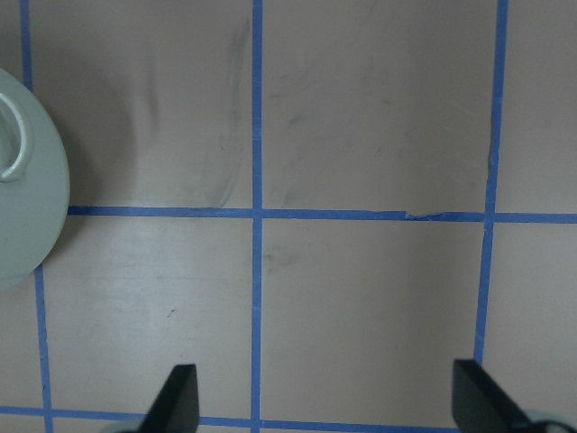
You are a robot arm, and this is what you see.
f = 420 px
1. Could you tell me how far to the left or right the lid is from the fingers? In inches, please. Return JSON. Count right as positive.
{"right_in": -9.6}
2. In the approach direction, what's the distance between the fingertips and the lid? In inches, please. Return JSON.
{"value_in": 8.7}
